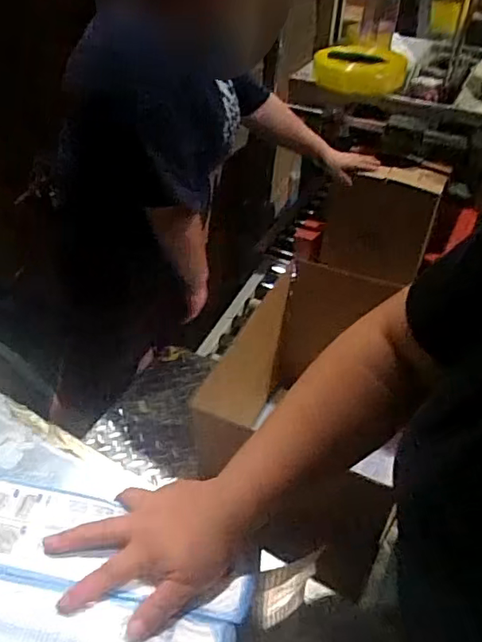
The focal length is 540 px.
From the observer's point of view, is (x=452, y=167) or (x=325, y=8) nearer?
(x=452, y=167)

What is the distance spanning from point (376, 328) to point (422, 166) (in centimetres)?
100.1

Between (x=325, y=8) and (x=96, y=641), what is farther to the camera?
(x=325, y=8)

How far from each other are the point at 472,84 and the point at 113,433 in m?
1.224

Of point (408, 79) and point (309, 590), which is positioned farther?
point (408, 79)

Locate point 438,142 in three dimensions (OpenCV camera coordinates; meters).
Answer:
(0.474, -0.428, 1.322)

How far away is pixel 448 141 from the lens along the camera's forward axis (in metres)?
1.313

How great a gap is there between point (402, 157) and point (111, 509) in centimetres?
115.5

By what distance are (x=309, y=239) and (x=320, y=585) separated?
1.073 m

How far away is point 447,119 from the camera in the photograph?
131.3 cm

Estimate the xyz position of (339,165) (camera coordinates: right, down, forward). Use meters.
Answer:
(0.240, -0.380, 1.336)

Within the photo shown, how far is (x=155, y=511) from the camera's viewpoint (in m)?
0.487

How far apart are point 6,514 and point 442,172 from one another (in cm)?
120.0

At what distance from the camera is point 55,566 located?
477 millimetres

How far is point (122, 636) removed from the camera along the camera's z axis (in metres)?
0.436

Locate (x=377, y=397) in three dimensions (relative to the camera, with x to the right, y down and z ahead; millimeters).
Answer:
(116, 65, 469)

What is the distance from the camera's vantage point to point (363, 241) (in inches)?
53.80

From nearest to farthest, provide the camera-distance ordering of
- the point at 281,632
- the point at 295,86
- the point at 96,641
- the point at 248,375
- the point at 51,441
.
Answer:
the point at 96,641 → the point at 281,632 → the point at 51,441 → the point at 248,375 → the point at 295,86

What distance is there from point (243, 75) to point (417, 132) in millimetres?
677

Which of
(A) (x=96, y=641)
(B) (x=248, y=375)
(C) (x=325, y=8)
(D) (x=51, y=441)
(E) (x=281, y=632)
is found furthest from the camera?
(C) (x=325, y=8)

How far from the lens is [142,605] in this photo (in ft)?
1.447

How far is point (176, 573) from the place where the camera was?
1.479 ft

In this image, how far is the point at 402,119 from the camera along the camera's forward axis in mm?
1353
